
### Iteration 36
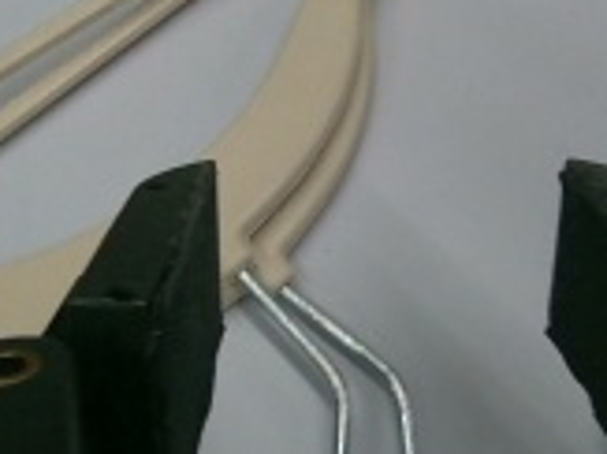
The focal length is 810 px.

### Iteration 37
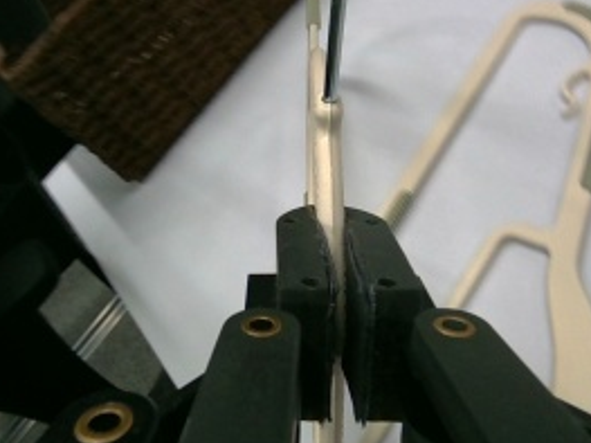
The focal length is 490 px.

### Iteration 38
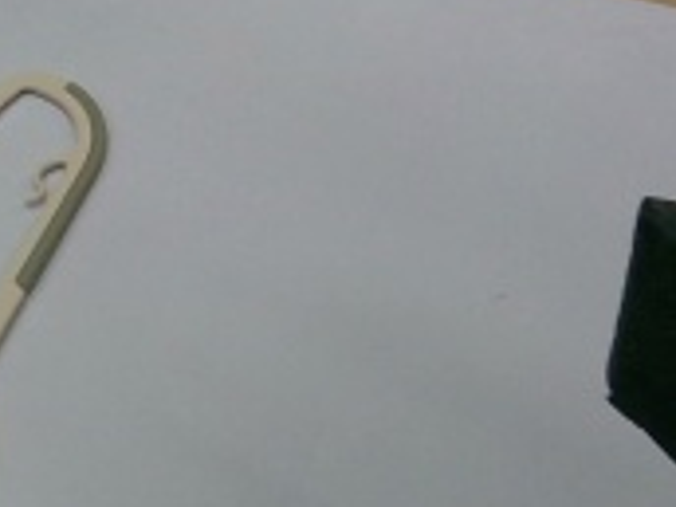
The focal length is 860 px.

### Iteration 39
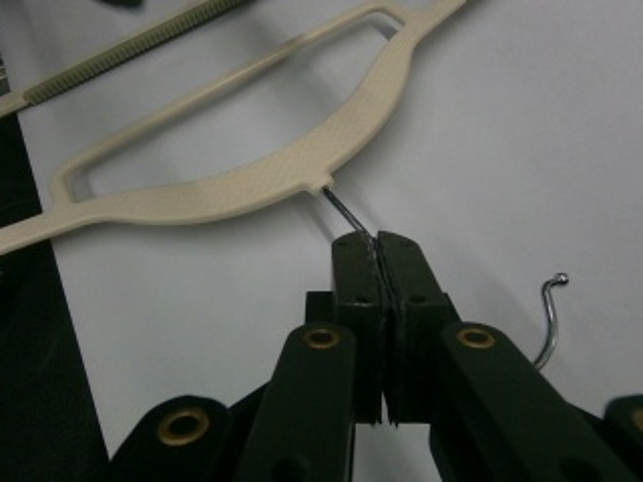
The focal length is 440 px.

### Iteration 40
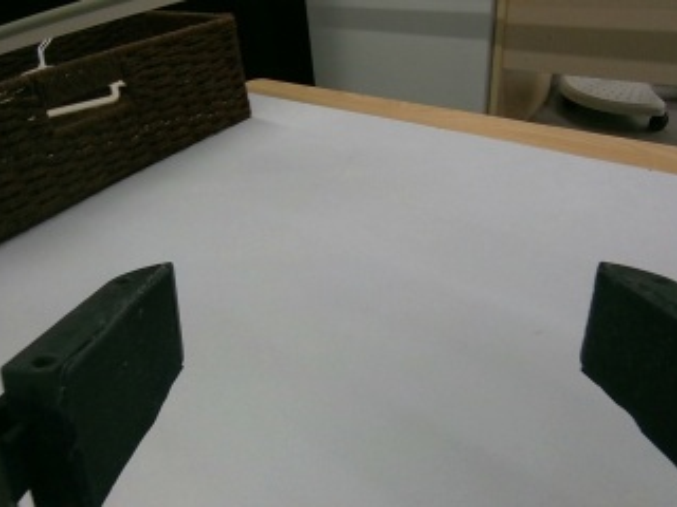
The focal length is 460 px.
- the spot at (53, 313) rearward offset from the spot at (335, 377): 71 mm.
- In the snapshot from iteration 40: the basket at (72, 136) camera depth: 427 mm.
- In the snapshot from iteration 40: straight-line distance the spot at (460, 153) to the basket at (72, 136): 366 mm.
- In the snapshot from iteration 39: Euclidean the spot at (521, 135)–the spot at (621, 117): 38 mm.
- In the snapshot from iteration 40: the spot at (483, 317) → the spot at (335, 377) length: 97 mm.
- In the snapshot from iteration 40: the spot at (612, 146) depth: 457 mm.
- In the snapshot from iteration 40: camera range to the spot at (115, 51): 430 mm.
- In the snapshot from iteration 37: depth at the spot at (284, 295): 78 mm.
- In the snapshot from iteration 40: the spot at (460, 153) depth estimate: 445 mm.
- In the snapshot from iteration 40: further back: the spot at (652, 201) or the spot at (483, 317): The spot at (652, 201).
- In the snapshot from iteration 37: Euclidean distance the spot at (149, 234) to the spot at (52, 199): 191 mm.
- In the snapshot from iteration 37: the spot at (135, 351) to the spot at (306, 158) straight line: 1141 mm.
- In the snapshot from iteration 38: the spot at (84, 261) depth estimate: 286 mm.
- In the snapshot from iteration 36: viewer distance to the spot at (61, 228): 160 mm.
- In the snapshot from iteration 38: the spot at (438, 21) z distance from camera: 415 mm.
